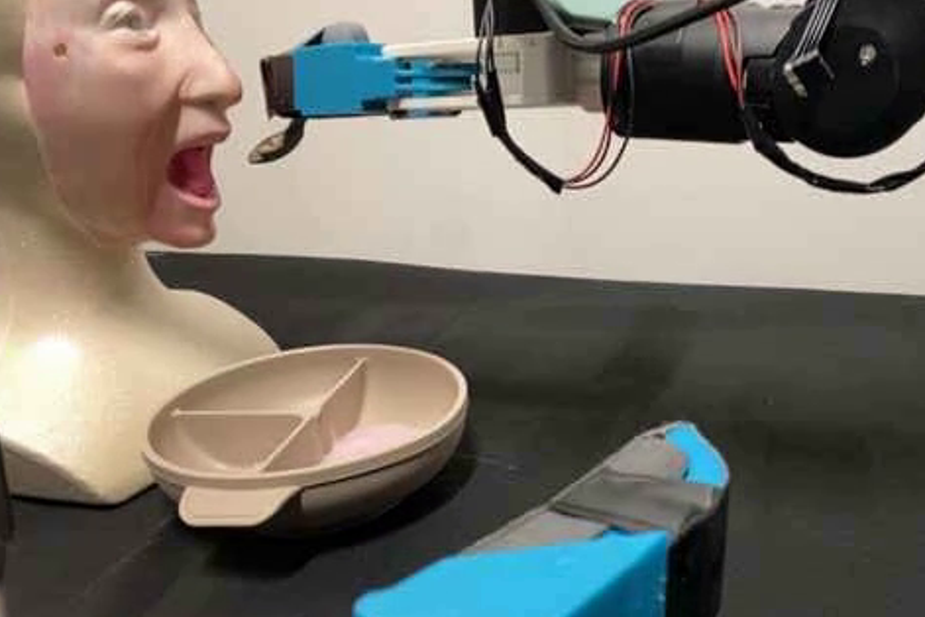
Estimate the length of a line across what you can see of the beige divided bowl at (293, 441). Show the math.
Real size: about 16.2 cm
Opposite edges: (148, 439), (460, 439)
Apparent size = 460 - 148 = 312 px
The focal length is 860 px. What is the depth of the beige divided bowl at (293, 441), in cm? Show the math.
Depth = focal length * real size / apparent size = 860 * 16.2 / 312 = 44.7 cm
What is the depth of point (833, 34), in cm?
31.9
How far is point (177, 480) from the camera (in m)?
0.411
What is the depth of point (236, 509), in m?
0.390
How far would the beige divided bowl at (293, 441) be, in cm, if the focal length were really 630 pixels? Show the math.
Depth = focal length * real size / apparent size = 630 * 16.2 / 312 = 32.7 cm
